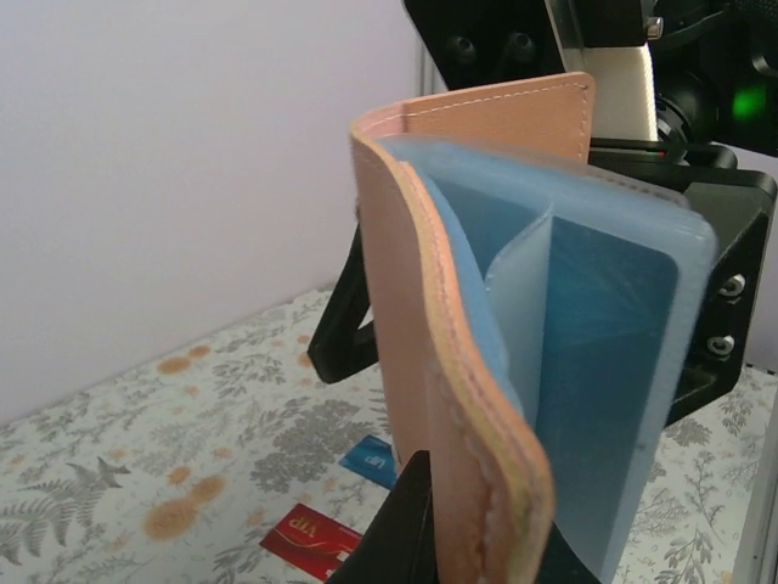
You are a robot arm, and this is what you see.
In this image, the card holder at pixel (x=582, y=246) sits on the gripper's right.
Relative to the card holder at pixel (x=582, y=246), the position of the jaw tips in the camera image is lower.
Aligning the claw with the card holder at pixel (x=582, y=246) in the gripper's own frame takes 2.0 cm to the right and 4.1 cm up.
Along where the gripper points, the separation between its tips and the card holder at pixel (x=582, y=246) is 1.3 cm.
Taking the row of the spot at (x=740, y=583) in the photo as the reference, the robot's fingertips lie above it.
